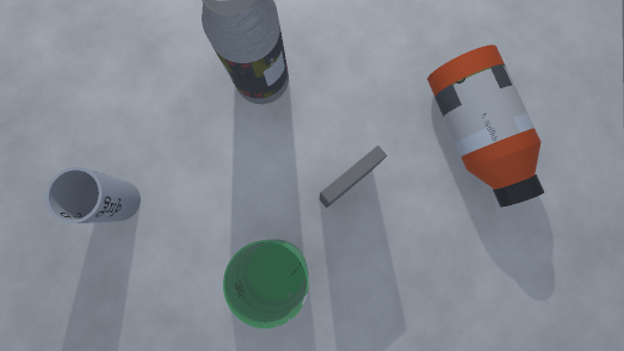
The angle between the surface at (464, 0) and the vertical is 90°.
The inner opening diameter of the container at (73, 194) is 3.1 cm.
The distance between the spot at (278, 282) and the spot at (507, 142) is 18.7 cm.
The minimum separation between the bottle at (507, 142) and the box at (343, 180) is 5.9 cm.
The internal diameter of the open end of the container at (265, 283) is 4.7 cm.
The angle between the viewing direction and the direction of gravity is 7°.
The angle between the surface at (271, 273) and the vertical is 90°.
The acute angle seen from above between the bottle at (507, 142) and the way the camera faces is 17°.
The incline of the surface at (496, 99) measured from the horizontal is 1°.
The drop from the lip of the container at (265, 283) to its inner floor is 6.9 cm.
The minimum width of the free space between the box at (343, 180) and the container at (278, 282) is 3.5 cm.
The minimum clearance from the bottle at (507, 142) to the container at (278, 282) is 13.2 cm.
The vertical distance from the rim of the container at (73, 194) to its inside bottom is 5.9 cm.
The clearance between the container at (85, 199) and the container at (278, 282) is 9.1 cm.
